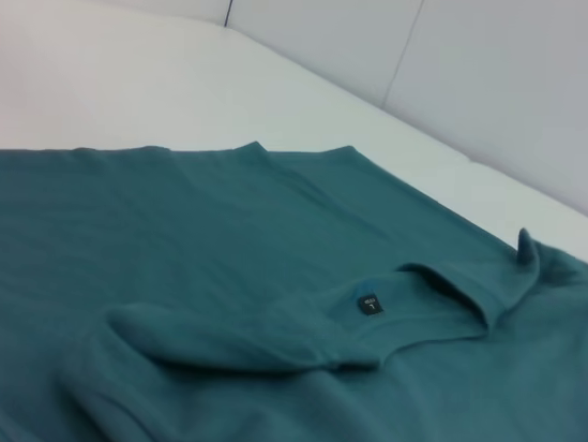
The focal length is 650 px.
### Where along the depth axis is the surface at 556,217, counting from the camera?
83 cm

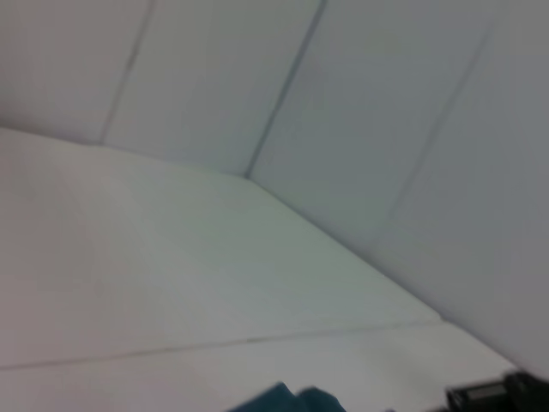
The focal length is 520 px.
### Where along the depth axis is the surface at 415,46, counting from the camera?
102 cm

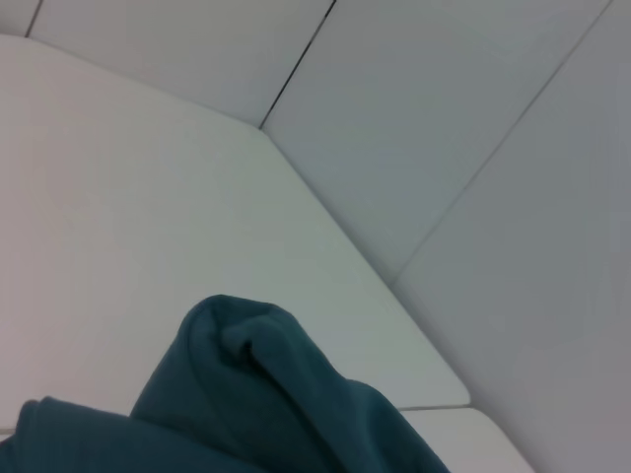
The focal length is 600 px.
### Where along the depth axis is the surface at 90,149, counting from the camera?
64 cm

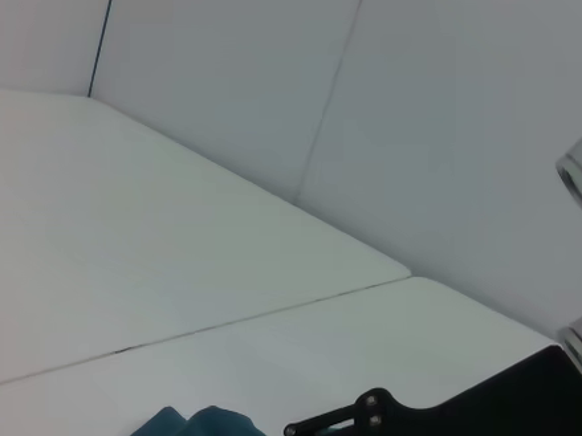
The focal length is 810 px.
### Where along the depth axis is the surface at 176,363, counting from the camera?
55 cm

